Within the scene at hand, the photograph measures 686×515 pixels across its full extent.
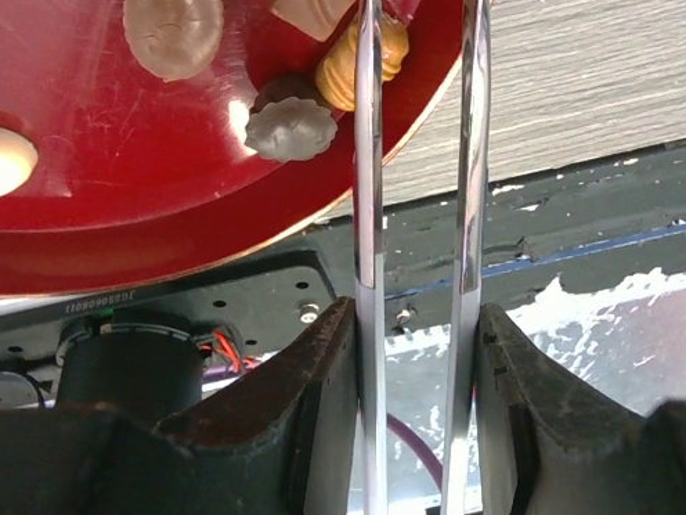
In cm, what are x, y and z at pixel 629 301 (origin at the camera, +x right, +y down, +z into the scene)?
(17.3, 2.7, 34.1)

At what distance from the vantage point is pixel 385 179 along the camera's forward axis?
24.8cm

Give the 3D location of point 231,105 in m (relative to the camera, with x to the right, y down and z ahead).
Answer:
(-0.037, -0.051, 0.207)

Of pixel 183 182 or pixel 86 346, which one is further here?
pixel 86 346

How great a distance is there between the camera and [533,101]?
8.61 inches

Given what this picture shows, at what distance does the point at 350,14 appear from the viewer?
6.88 inches

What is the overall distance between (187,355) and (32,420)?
0.869 feet

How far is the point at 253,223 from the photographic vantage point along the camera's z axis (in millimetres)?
232

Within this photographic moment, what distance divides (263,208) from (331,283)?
0.251 ft

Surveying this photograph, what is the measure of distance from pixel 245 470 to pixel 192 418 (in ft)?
0.097

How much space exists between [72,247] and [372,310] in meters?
0.170

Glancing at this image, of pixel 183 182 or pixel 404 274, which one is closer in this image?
pixel 183 182

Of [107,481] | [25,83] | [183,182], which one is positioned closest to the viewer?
[107,481]

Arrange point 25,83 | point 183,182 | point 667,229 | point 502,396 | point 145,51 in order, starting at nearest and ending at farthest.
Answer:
point 502,396
point 145,51
point 25,83
point 183,182
point 667,229

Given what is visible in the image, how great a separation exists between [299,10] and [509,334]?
0.106 m

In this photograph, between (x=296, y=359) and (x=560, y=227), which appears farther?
(x=560, y=227)

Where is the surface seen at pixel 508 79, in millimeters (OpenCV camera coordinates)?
(60, -65, 210)

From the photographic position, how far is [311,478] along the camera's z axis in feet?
0.259

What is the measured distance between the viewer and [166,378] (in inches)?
10.98

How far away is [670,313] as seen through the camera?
14.16 inches

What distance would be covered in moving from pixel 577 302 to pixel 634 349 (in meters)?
0.096

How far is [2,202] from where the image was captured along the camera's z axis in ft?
0.783

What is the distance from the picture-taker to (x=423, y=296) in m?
0.315
